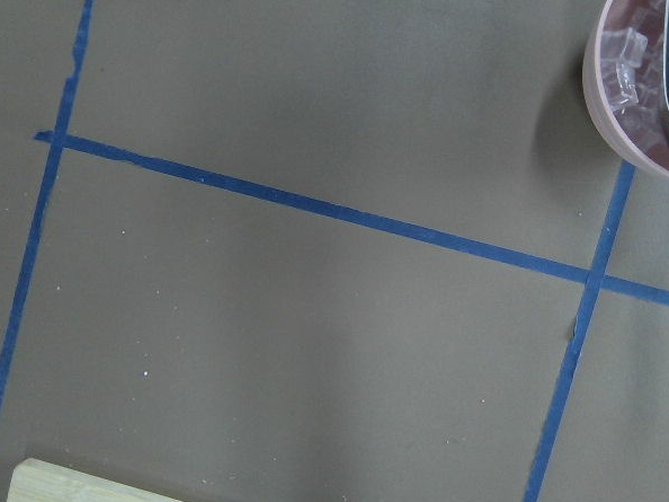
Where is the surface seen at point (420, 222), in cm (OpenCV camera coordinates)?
(6.1, -2.0, 36.7)

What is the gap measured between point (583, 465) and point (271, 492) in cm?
22.4

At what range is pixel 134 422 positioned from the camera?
0.39m

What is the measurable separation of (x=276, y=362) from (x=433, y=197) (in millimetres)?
163

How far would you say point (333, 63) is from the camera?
36.5cm

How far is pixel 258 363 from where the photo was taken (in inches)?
14.96

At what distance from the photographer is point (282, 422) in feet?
1.25

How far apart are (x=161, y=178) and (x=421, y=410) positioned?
0.25 m

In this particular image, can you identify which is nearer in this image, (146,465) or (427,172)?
(427,172)

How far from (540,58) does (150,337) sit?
13.41 inches

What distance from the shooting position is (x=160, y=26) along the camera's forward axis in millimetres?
372

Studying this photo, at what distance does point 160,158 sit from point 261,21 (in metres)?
0.12

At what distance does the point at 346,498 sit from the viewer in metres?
0.38

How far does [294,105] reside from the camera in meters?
0.37

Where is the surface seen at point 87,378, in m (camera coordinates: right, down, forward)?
(-0.184, 0.095, 0.389)

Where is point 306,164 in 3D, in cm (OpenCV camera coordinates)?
(-2.0, -6.2, 37.0)

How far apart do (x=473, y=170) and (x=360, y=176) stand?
0.258 feet

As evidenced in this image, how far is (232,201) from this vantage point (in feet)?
1.23

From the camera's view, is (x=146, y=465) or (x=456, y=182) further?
(x=146, y=465)

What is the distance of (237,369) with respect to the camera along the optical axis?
0.38 metres
